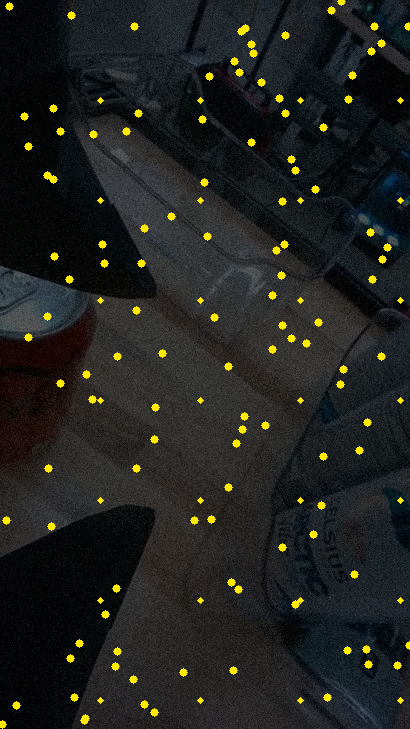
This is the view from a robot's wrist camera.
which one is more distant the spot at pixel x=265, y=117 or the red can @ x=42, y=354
The spot at pixel x=265, y=117, I'd say.
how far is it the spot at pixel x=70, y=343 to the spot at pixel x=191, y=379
16.8 cm or so.
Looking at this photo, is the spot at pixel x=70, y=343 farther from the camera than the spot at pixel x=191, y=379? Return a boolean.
false
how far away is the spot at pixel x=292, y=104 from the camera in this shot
The depth is 259.2 cm.
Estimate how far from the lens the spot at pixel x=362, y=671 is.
Looks like 18.7 cm.
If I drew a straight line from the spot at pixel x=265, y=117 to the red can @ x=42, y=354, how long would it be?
251.6 cm or so.
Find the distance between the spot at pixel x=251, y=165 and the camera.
Maybe 47.2 cm.
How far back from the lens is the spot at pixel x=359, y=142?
Looks like 245.8 cm.
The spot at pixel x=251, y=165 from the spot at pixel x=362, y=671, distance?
50.4 cm
